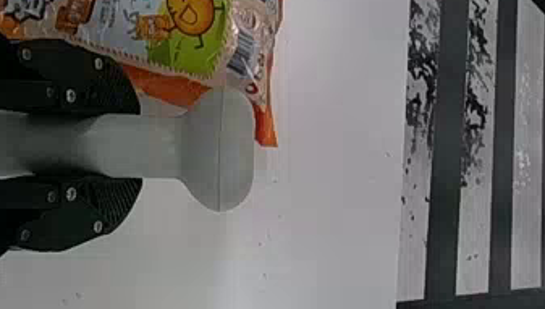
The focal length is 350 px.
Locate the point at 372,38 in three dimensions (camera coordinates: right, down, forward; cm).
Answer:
(12.8, -14.9, 45.2)

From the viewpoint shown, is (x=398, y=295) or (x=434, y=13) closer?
(x=398, y=295)

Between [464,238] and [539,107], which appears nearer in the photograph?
[464,238]

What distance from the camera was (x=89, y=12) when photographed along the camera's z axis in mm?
204

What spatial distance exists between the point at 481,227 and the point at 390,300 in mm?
2166

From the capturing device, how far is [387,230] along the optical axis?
460 millimetres

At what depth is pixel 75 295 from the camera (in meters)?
0.240

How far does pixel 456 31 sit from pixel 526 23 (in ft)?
3.827

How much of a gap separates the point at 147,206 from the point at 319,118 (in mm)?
207

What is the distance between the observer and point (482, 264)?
7.452 feet

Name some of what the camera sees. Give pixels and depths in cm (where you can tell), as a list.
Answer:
- scanner (219,148)
- bag (138,15): 21.4 cm

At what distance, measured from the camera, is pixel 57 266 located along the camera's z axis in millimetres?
234

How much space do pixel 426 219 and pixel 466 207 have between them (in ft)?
1.454

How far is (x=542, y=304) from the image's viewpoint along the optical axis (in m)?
2.832

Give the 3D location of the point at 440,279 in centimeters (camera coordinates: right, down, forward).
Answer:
(90.7, 67.3, 197.4)

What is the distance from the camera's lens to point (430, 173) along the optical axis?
1.942 meters

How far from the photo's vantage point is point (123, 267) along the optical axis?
0.261 metres

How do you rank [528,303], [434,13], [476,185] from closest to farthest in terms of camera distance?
1. [434,13]
2. [476,185]
3. [528,303]
